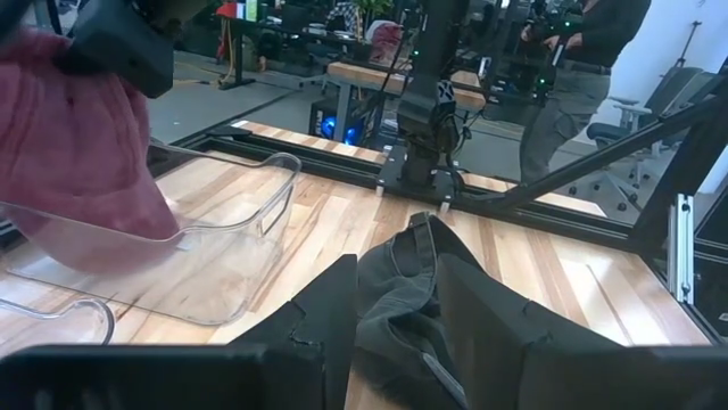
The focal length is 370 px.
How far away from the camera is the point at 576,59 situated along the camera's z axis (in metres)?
1.752

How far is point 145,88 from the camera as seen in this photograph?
10.36 inches

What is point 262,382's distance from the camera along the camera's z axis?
0.036 metres

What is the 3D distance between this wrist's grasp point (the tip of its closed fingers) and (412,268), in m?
0.234

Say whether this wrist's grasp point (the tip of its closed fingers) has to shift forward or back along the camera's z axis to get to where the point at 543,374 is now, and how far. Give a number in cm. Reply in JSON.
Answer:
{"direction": "back", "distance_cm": 5.5}

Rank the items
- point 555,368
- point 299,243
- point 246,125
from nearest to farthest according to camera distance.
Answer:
point 555,368 → point 299,243 → point 246,125

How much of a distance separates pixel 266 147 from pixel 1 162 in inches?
17.24

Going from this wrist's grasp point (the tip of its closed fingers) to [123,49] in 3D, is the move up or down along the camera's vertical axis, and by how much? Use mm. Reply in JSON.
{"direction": "up", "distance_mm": 125}

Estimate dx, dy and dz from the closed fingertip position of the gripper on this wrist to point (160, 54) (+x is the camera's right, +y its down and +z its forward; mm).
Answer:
(-161, -133, 158)

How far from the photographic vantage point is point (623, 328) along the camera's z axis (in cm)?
40.5

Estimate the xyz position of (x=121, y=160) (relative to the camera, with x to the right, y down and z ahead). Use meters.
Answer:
(-0.197, -0.039, 0.293)

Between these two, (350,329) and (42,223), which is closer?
(350,329)

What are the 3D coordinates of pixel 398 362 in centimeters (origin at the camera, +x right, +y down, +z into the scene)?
(2.2, 10.3, 24.6)

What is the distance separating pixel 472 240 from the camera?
0.520m

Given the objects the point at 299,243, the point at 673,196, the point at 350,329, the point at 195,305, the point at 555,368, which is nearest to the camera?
the point at 555,368

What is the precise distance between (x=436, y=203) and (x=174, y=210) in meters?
0.377

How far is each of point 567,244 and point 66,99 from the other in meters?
0.614

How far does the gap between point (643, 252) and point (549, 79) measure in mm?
1476

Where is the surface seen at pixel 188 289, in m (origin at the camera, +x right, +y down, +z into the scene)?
(-0.169, 0.077, 0.347)

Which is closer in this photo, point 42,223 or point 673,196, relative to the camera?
point 42,223

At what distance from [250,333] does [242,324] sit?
28.7 centimetres

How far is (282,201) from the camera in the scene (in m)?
0.349

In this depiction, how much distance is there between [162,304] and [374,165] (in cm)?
41.8

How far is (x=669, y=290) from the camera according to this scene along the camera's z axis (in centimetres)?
48.4

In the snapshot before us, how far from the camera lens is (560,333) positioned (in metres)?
0.062

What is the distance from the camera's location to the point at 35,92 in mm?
251
